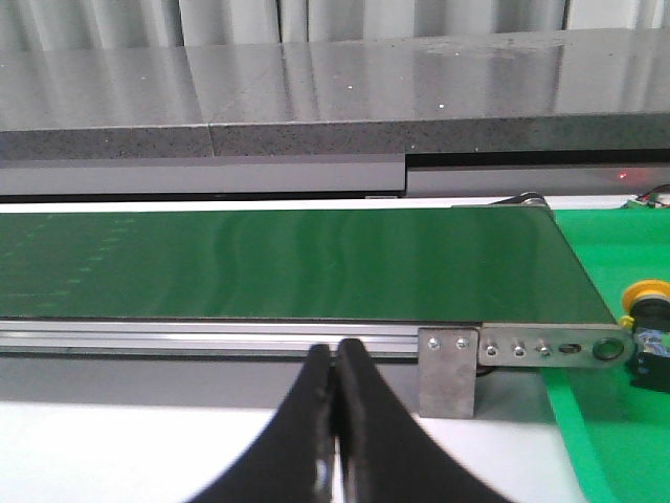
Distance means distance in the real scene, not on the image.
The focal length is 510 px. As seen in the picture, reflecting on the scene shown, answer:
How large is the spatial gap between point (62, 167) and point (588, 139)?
594mm

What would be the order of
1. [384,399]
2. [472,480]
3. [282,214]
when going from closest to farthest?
[472,480]
[384,399]
[282,214]

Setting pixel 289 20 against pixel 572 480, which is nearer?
pixel 572 480

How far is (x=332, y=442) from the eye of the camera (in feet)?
0.263

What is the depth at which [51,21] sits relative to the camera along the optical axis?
1.015 metres

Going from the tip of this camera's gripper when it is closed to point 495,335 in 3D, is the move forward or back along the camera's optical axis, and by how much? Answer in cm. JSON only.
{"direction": "forward", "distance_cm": 16.7}

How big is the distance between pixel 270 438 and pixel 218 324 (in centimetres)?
24.1

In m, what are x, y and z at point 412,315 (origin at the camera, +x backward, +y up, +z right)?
(-0.296, -0.044, 0.043)

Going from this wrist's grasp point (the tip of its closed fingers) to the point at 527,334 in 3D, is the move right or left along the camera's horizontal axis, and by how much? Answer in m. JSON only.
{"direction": "right", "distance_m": 0.102}

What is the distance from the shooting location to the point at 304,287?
1.080 ft

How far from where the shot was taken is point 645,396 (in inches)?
12.48

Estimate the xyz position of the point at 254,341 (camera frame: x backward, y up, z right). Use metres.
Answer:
(-0.310, -0.061, -0.051)

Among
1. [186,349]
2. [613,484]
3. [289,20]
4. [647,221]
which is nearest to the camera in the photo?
[613,484]

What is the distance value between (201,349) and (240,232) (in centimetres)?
11.1

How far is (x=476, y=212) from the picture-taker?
0.403 meters

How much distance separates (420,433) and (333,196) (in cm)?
54.0

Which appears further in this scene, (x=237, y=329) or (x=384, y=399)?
(x=237, y=329)

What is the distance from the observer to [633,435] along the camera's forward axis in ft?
0.962

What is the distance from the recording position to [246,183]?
612 millimetres

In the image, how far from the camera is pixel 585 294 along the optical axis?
0.303 meters

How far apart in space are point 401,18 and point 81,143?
61.5 centimetres

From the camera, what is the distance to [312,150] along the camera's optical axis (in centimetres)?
57.2

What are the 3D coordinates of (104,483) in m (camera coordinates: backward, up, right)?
(-0.293, -0.138, -0.133)

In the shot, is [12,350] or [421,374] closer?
[421,374]

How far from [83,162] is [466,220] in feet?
1.521

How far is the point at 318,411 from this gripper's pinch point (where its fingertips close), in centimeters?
3.4

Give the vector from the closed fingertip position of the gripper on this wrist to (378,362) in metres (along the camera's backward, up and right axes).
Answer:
(-0.199, -0.043, 0.024)
